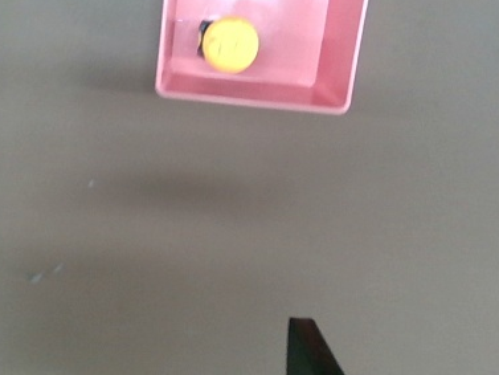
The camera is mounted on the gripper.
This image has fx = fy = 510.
side-to-side offset of the pink bin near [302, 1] from fingertips
I need it in cm.

right by 11.9 centimetres

how to center the jaws on the yellow button? left or right, up or down, how much
I need it in cm.

right by 5.0 centimetres and up by 10.7 centimetres

Let me know the depth of the pink bin. I need it in cm.

42.6 centimetres

After a 30 centimetres push forward along its pointing axis, is the end effector still shy of the yellow button?

no

To get the pink bin straight ahead of the gripper, up or down in its camera view?

up

